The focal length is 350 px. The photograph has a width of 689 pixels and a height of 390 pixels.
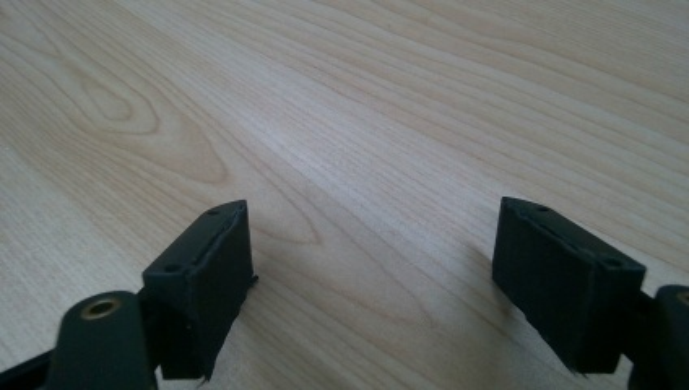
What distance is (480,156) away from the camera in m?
0.126

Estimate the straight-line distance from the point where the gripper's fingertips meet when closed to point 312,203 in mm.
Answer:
20

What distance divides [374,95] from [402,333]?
90 mm

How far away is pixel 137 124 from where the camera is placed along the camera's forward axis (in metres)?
0.134

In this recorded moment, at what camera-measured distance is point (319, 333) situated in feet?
0.318

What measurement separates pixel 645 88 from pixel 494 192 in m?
0.086

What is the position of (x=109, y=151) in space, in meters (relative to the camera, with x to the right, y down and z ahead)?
(-0.085, -0.016, 0.127)

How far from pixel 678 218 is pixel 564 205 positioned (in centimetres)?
3.5

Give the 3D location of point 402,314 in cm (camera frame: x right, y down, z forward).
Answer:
(1.6, 3.4, 9.9)

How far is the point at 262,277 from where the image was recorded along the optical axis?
105mm

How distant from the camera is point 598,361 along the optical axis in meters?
0.063

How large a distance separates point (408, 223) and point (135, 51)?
0.140 meters

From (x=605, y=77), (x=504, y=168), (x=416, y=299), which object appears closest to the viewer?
(x=416, y=299)

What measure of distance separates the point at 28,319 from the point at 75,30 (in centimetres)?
13.3

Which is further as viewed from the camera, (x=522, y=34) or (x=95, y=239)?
(x=522, y=34)

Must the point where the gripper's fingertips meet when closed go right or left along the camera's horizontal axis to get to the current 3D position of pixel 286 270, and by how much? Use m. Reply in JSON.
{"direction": "left", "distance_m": 0.026}

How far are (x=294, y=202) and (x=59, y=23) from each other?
15.1 cm

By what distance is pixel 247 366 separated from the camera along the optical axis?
0.093 m

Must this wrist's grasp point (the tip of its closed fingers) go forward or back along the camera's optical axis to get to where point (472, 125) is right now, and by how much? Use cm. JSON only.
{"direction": "forward", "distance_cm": 2.1}

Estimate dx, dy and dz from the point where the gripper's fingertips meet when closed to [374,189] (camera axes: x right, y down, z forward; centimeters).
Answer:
(0.2, -0.8, 0.7)

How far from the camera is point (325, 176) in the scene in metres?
0.122

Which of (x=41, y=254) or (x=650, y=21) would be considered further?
(x=650, y=21)

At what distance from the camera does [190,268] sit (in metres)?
0.060

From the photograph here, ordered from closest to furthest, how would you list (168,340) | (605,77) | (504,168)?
(168,340) < (504,168) < (605,77)

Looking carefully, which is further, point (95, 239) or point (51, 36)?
point (51, 36)

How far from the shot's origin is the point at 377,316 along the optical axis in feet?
0.325

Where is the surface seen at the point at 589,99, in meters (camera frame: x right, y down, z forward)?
(0.097, -0.038, 0.139)
